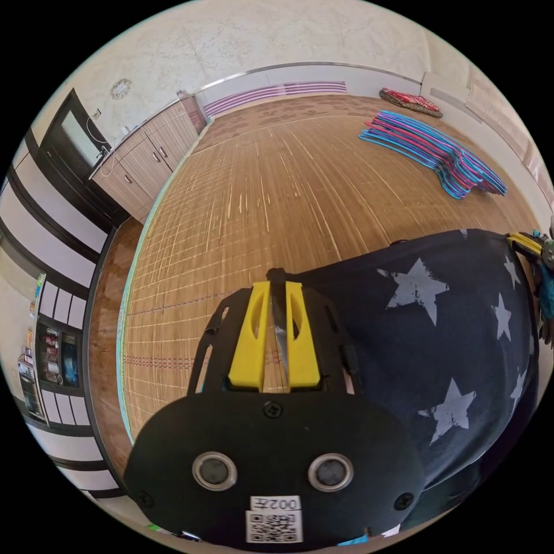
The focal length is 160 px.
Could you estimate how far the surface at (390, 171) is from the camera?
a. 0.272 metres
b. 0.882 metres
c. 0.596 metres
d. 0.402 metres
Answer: a
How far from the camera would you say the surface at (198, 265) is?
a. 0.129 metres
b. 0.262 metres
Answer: b
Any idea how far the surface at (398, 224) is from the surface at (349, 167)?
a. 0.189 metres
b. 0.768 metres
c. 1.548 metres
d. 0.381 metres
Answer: a
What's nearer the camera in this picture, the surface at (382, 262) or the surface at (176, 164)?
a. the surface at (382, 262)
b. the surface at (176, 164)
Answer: a
